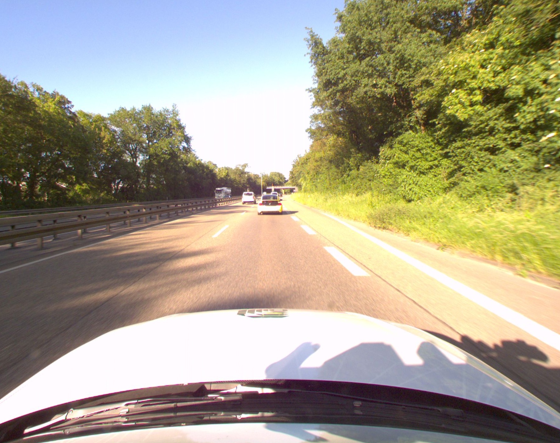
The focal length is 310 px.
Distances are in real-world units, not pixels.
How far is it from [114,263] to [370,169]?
24.4 metres

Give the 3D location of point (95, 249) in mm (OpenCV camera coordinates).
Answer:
(-5195, 764, 8365)

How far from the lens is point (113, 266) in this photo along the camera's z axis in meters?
6.46

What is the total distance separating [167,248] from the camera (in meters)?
8.47

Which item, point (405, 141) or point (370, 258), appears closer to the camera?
point (370, 258)

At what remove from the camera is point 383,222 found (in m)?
12.7

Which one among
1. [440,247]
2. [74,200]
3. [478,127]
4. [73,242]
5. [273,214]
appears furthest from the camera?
[74,200]

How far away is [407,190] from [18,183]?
3172cm

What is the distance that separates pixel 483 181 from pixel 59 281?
13915 mm

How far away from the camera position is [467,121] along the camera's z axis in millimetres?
13211

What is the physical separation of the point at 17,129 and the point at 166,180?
41.4 meters

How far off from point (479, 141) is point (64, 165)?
35.3 m

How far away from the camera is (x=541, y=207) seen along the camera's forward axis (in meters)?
10.2

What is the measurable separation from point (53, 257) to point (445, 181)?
56.3 feet

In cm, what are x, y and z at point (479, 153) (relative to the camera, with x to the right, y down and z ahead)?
(830, -285, 1329)

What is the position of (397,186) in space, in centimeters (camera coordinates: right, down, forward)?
(810, -249, 2205)

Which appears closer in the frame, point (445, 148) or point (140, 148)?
point (445, 148)

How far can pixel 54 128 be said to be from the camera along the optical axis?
3039 centimetres

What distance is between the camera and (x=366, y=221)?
48.9 ft

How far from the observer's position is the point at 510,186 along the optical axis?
1173 cm

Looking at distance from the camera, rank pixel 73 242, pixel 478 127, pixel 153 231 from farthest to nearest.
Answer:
pixel 478 127
pixel 153 231
pixel 73 242

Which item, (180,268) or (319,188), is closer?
(180,268)

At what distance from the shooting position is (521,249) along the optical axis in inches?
249
